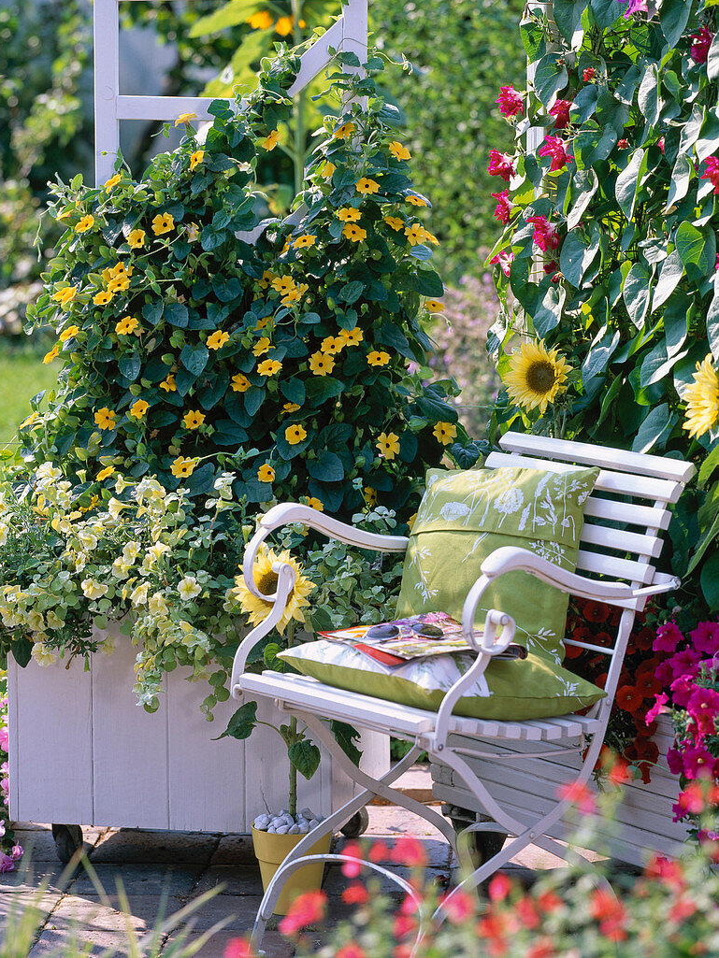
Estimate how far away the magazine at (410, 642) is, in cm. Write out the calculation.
Endpoints: (320, 633), (526, 655)
True size ~ 33.7 cm
Size in the image = sqrt((526 - 320)**2 + (655 - 633)**2) = 207 px
Focal length ~ 2330 px
Depth = focal length * true size / size in the image = 2330 * 33.7 / 207 = 379.3 cm
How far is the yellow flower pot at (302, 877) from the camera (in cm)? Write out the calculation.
Endpoints: (284, 834), (284, 915)
True size ~ 14.6 cm
Size in the image = 915 - 834 = 81 px
Depth = focal length * true size / size in the image = 2330 * 14.6 / 81 = 420.0 cm
